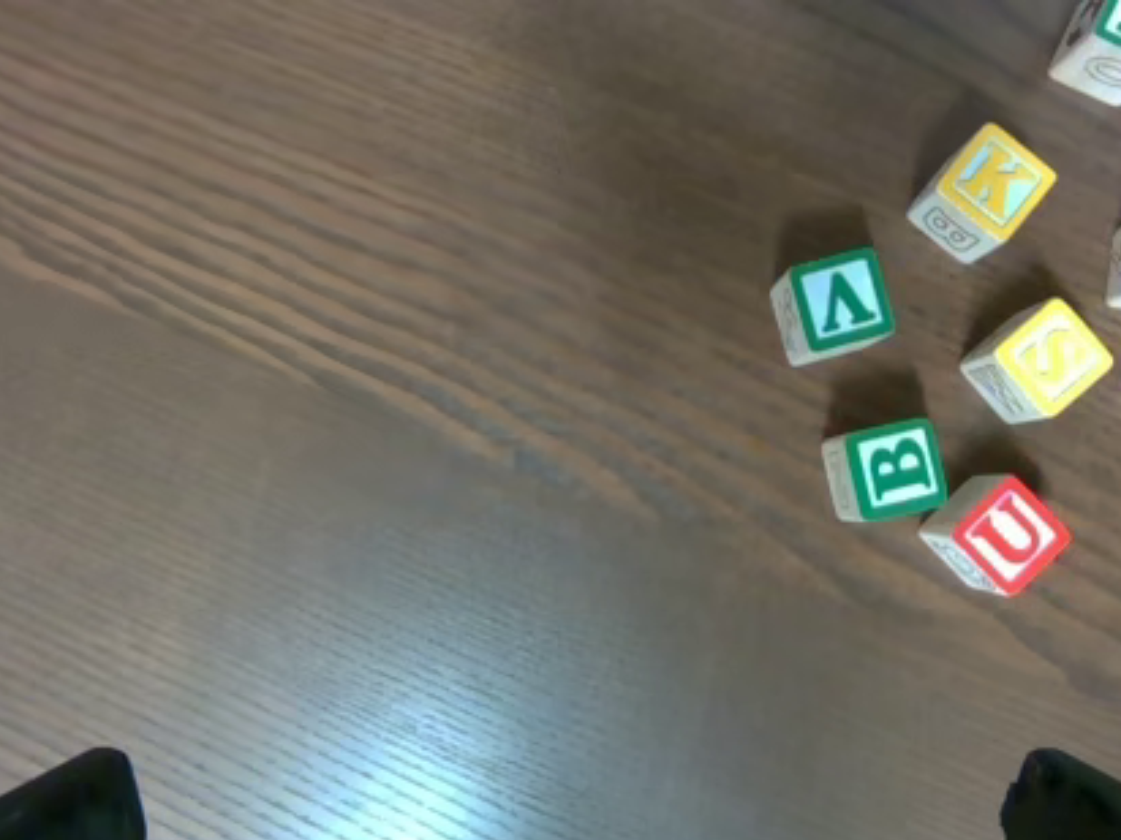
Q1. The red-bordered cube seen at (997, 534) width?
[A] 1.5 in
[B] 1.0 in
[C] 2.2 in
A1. A

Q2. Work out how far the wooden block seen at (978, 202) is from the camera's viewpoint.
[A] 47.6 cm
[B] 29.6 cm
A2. B

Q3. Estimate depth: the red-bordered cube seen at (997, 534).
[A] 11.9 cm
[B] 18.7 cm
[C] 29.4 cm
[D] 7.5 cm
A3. C

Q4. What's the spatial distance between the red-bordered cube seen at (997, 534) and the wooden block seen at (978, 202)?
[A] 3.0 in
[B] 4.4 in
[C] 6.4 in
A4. B

